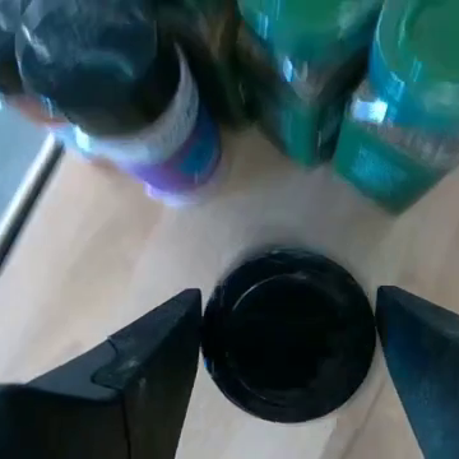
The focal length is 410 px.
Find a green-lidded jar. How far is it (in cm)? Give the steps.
Pixel: (393, 160)
Edge pixels: (341, 130), (446, 173)
Apparent size = sqrt((446 - 341)^2 + (173 - 130)^2) = 113 px
Actual size: about 4.0 cm
Depth = focal length * actual size / apparent size = 410 * 4.0 / 113 = 14.5 cm
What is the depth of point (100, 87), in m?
0.11
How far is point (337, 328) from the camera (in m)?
0.10
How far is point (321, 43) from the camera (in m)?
0.12
